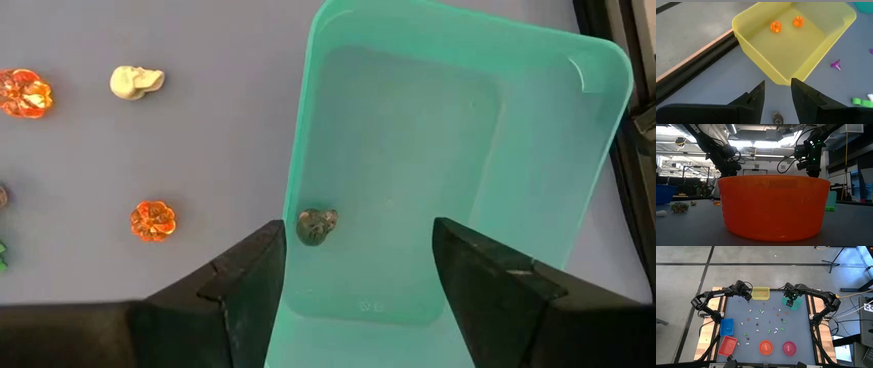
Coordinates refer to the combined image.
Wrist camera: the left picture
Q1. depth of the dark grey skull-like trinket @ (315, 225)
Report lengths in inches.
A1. 7.6 in.

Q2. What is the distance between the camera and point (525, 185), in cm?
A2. That's 17.5 cm.

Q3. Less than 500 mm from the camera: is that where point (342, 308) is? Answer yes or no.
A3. Yes

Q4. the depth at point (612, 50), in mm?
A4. Roughly 124 mm from the viewpoint.

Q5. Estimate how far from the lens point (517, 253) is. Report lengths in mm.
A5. The depth is 78 mm.

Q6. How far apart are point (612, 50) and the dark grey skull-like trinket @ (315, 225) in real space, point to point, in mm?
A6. Around 153 mm, point to point.

